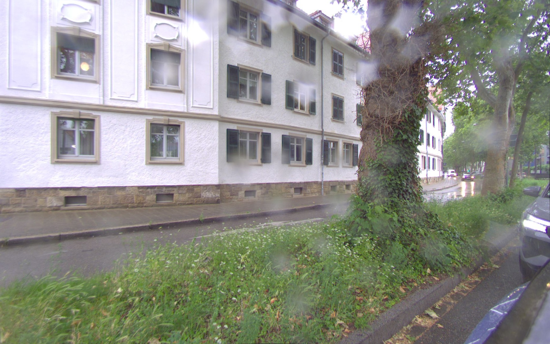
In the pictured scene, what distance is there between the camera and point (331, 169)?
60.6ft

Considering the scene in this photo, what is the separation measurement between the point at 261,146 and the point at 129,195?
21.2ft

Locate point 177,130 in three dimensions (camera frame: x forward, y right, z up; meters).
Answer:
(12.63, -4.17, 1.62)

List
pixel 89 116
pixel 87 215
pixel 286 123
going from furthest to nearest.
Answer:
pixel 286 123 > pixel 89 116 > pixel 87 215

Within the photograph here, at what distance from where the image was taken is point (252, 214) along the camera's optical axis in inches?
416

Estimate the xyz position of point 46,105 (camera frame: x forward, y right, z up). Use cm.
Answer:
(1022, -808, 219)

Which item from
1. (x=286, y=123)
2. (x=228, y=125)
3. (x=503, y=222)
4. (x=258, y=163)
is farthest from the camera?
(x=286, y=123)

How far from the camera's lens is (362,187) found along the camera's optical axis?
4.92m

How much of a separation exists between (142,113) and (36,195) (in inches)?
180

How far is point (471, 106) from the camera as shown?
18258 millimetres

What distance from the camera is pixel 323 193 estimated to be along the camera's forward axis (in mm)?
17573

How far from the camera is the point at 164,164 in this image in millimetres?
11903

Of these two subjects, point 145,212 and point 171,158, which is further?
point 171,158

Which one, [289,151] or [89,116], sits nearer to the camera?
[89,116]

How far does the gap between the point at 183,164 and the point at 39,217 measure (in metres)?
5.08

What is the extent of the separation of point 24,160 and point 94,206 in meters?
2.70

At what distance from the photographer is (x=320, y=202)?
1339cm

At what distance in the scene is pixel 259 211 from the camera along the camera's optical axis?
10.7 metres

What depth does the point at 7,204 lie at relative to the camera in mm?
9759

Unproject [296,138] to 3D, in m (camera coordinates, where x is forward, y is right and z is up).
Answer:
(17.09, 1.53, 1.73)

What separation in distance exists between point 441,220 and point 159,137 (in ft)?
35.5

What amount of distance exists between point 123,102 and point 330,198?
1062 cm

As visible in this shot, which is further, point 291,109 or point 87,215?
point 291,109
